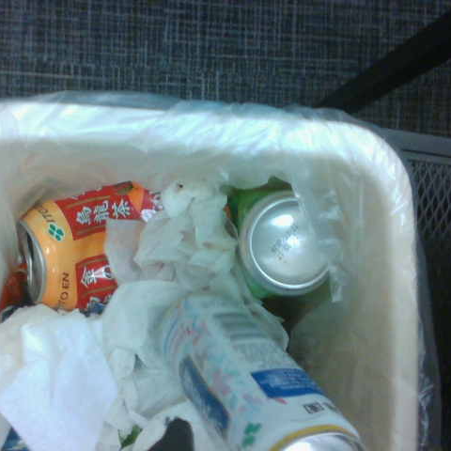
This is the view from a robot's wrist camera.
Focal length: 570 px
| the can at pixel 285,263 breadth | 4.1 centimeters |
